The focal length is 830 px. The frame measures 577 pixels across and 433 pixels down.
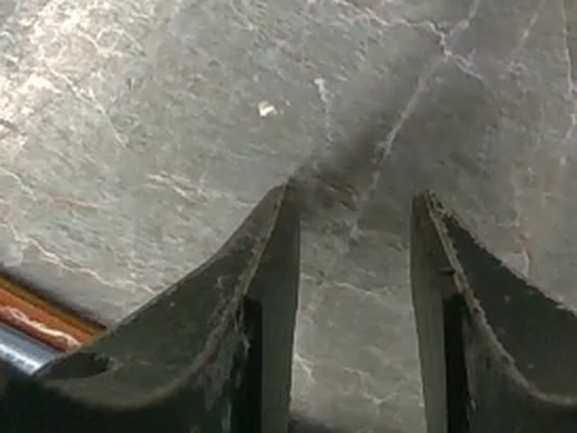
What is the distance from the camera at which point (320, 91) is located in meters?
0.148

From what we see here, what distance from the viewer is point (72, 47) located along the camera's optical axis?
5.89 inches

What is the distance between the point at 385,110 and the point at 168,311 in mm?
69

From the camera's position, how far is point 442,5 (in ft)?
0.464

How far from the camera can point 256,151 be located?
153 millimetres

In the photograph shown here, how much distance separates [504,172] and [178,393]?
9.9 centimetres

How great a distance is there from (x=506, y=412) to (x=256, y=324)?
3.9 centimetres

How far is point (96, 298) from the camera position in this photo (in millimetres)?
165

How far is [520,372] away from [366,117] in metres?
0.084

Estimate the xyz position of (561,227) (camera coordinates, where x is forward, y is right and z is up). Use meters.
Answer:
(0.153, 0.051, -0.002)

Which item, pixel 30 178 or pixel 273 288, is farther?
pixel 30 178

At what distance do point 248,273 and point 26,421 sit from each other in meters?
0.064

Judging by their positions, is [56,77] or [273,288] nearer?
[273,288]

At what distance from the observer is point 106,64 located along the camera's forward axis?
0.150 meters

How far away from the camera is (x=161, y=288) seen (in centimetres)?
16.3

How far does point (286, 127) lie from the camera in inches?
5.94

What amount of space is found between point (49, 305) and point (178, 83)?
5.0 cm

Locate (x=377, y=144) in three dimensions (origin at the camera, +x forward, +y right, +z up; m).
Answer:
(0.150, 0.016, 0.013)

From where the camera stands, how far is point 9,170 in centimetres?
15.8

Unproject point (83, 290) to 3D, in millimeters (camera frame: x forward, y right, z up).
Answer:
(165, -39, -13)
